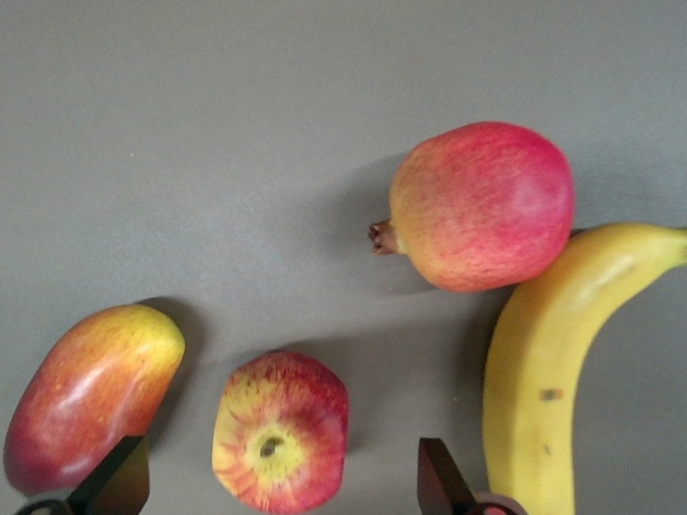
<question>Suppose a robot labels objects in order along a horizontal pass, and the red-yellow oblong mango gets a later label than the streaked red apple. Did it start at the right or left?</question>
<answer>right</answer>
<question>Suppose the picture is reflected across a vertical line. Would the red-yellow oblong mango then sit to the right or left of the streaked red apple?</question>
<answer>right</answer>
